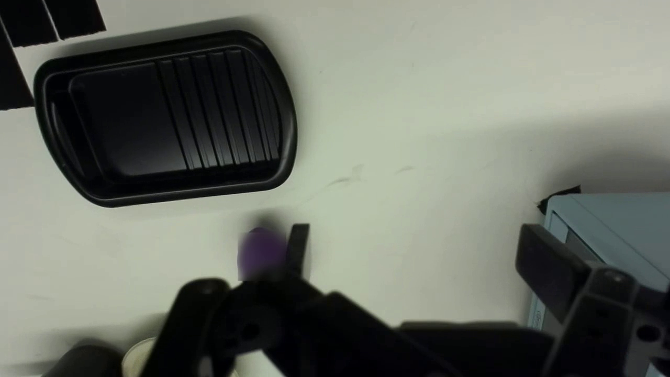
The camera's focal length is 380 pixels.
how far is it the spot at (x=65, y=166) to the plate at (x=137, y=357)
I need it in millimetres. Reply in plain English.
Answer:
The estimated distance from the plate at (x=137, y=357) to the spot at (x=65, y=166) is 255 mm.
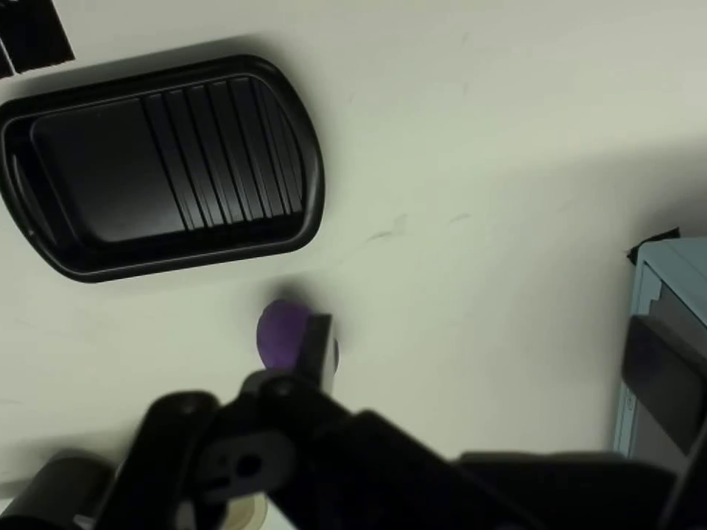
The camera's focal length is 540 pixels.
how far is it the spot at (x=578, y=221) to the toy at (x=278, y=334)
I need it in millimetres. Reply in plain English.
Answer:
The estimated distance from the toy at (x=278, y=334) to the spot at (x=578, y=221) is 265 mm.
